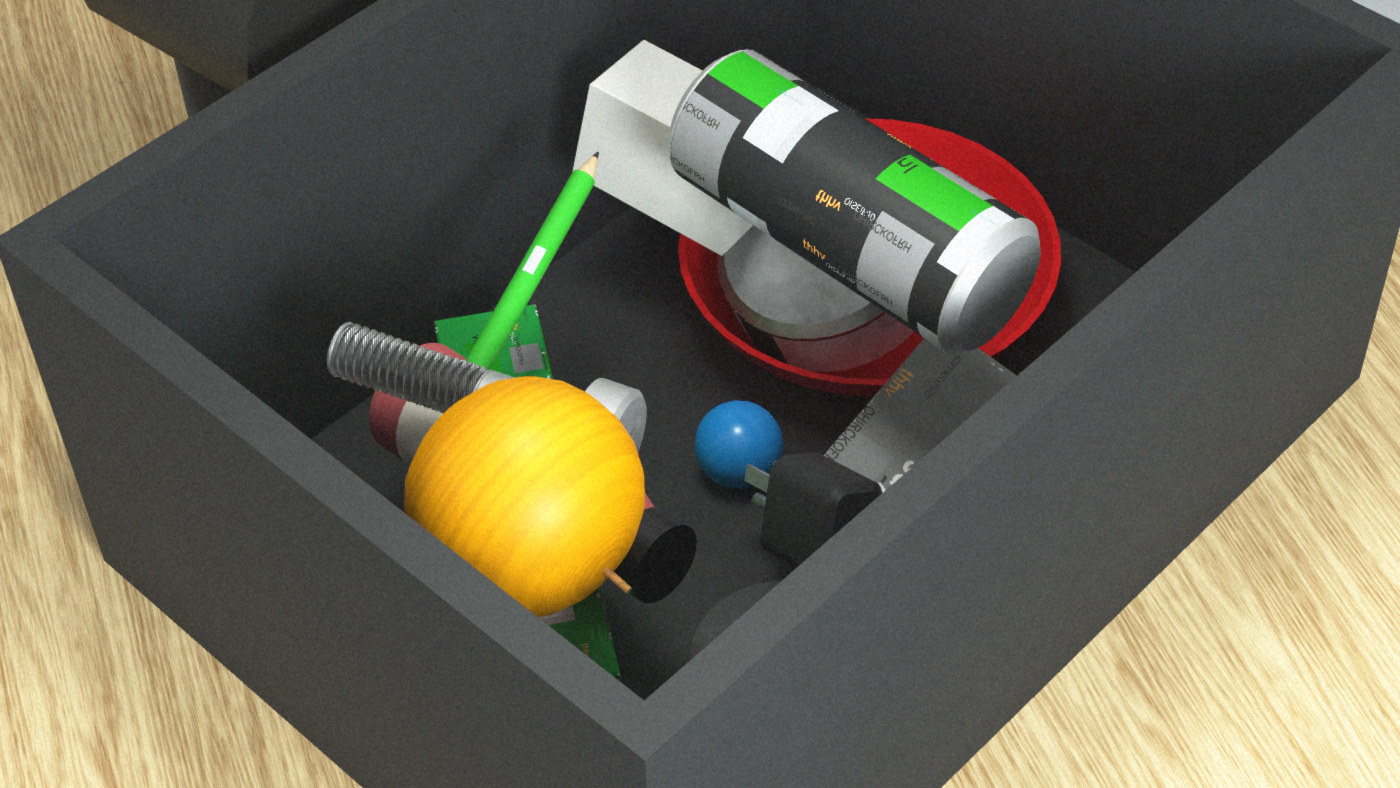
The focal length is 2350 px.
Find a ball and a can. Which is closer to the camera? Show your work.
Ball: at (737, 442), depth ~ 88.6 cm
Can: at (854, 201), depth ~ 79.8 cm
Depths: 79.8 < 88.6
Closer to the camera: can
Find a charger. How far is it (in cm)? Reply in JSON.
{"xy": [807, 503], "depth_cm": 82.7}
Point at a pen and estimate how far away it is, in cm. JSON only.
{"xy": [533, 265], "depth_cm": 83.9}
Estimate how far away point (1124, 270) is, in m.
0.985
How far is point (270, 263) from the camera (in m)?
0.861
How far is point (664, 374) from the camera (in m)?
0.952
